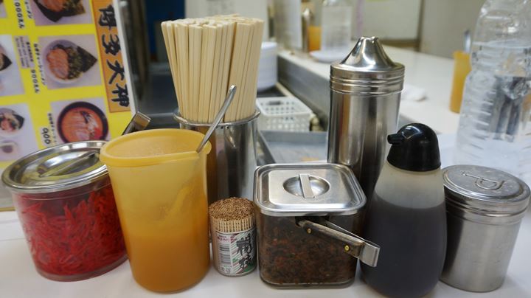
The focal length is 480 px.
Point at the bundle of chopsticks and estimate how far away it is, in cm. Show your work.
Position in the image: (214, 64)
Endpoints: (212, 17), (213, 119)
Span in pixels = sqrt((213 - 212)^2 + (119 - 17)^2) = 102 px
Actual span ≈ 11.0 cm
Distance = focal length * actual span / span in pixels = 480 * 11.0 / 102 = 51.8 cm
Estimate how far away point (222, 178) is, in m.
0.552
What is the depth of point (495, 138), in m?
0.723
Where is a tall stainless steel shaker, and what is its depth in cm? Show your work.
Position in the image: (363, 109)
Endpoints: (366, 196), (371, 37)
Span in pixels = sqrt((371 - 366)^2 + (196 - 37)^2) = 159 px
Actual span ≈ 17.6 cm
Distance = focal length * actual span / span in pixels = 480 * 17.6 / 159 = 53.1 cm
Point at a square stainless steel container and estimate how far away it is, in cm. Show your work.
Position in the image: (308, 225)
Endpoints: (293, 164), (324, 285)
Span in pixels = sqrt((324 - 293)^2 + (285 - 164)^2) = 125 px
Actual span ≈ 12.3 cm
Distance = focal length * actual span / span in pixels = 480 * 12.3 / 125 = 47.2 cm
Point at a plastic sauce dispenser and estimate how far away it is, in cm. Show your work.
Position in the image: (408, 216)
Endpoints: (401, 296), (416, 123)
Span in pixels = sqrt((416 - 401)^2 + (296 - 123)^2) = 174 px
Actual span ≈ 16.2 cm
Distance = focal length * actual span / span in pixels = 480 * 16.2 / 174 = 44.7 cm
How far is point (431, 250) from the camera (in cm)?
44.8
